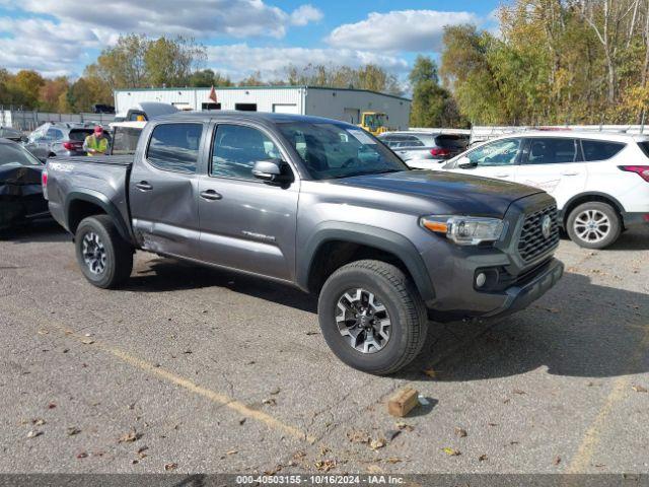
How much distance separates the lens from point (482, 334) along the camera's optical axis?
15.7ft

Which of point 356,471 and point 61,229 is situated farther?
point 61,229

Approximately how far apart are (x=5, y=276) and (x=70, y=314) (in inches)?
73.0

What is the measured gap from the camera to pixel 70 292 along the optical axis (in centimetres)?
585

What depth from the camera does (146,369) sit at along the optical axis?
4.04 meters

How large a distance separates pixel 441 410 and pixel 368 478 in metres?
0.88

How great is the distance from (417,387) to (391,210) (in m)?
1.26

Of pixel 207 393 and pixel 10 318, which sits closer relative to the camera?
pixel 207 393

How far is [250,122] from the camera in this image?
15.4 ft

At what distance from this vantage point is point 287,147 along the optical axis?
174 inches

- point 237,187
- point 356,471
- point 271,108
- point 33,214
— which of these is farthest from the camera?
point 271,108

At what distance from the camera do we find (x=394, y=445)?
3123 mm

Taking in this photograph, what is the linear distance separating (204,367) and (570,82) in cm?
2284

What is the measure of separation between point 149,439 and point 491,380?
2373 millimetres

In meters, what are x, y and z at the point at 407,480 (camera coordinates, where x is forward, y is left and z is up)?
(2.82, -0.43, -1.24)

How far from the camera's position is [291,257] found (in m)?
4.27

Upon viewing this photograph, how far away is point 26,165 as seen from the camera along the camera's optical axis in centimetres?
870

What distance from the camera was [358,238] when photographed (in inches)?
152

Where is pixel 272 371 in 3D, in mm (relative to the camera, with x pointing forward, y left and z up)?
(4031, 390, -959)

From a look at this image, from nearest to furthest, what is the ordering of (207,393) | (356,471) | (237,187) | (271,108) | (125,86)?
1. (356,471)
2. (207,393)
3. (237,187)
4. (271,108)
5. (125,86)

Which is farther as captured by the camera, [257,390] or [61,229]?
[61,229]

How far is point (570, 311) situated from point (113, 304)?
460 centimetres

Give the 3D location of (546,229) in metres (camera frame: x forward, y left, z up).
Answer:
(4.22, -1.73, 0.11)
